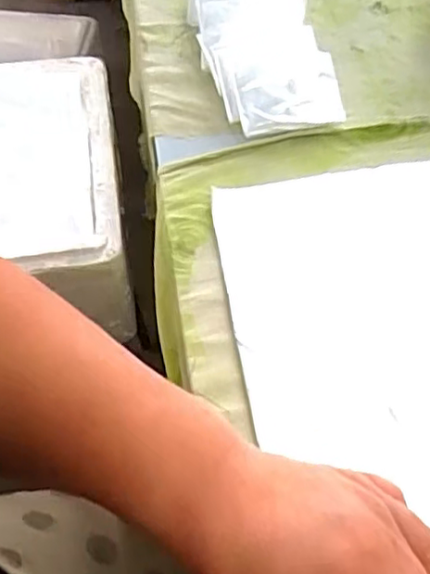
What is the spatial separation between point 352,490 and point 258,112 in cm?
31.1

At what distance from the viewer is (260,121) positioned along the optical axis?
0.504 meters

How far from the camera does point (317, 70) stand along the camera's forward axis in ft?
1.702

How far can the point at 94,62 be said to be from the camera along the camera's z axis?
654 millimetres

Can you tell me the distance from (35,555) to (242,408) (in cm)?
17.4

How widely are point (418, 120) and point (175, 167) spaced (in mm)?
211

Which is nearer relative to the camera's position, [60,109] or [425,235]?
[425,235]

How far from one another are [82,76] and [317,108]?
0.261 metres

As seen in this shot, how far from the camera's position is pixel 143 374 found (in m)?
0.322

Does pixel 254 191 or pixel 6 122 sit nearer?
pixel 254 191

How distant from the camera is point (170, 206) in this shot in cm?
47.6

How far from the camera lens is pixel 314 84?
512 mm

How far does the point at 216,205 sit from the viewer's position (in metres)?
0.465

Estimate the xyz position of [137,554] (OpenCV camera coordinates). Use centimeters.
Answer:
(-5.2, 18.1, 44.6)

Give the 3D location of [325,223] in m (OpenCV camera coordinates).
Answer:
(0.082, -0.047, 0.460)

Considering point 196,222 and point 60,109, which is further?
point 60,109

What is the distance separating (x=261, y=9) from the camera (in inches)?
21.57

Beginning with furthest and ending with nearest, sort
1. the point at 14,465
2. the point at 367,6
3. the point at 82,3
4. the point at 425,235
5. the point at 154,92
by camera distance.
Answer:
the point at 82,3
the point at 367,6
the point at 154,92
the point at 425,235
the point at 14,465

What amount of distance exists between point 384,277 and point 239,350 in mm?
117

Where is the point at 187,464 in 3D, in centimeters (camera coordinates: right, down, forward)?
(-1.2, 8.2, 29.9)

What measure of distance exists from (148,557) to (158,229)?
0.764 ft

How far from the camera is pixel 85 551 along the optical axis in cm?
44.1

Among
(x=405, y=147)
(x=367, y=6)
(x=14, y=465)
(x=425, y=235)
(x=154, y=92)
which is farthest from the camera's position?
(x=367, y=6)
